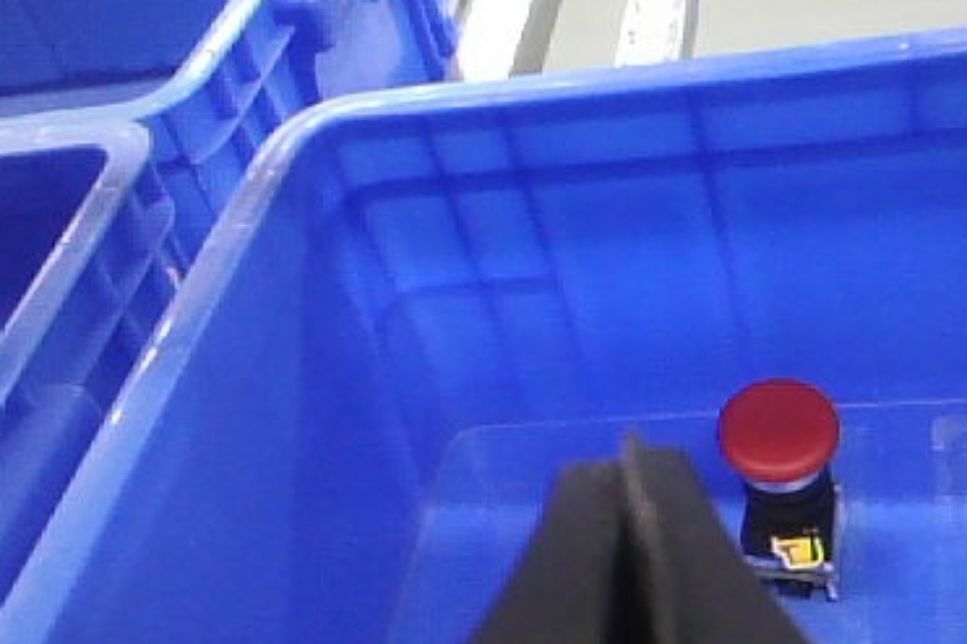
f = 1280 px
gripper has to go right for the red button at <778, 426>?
Yes.
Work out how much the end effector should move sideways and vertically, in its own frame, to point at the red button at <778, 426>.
Right by 51 mm, down by 136 mm.
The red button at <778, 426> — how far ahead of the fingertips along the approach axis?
Approx. 255 mm.
